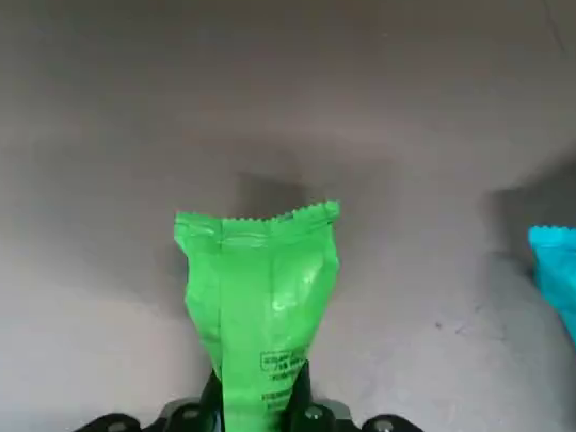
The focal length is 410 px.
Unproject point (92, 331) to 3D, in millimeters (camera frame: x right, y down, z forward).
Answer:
(-80, 47, 166)

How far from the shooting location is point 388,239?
0.164 metres

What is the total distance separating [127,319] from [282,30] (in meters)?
0.129

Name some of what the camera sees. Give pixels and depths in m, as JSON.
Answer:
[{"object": "green chips packet", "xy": [259, 296], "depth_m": 0.121}]

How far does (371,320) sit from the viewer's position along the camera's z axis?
0.167 m

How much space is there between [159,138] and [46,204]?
0.171 ft

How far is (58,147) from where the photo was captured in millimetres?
160

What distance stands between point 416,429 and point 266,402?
4.2 cm

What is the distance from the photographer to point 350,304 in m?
0.166

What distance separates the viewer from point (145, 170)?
6.33 inches

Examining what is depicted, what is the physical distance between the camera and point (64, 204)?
0.530 feet

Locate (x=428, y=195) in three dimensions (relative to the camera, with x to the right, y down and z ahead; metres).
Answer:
(0.055, -0.008, 0.163)

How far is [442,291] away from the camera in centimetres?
16.6

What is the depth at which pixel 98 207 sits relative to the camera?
6.37 inches
